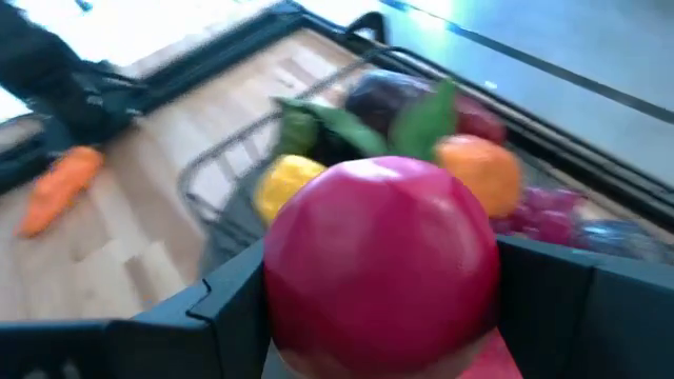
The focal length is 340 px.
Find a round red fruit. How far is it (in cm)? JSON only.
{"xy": [381, 253], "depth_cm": 7.4}
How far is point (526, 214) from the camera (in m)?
0.239
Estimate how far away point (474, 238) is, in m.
0.079
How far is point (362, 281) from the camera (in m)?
0.074
